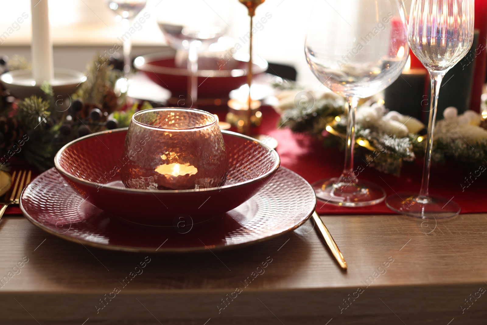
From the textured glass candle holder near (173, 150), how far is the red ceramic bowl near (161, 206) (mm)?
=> 60 millimeters
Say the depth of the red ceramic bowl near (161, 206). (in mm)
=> 585 millimeters
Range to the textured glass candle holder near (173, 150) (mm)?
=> 623 millimeters
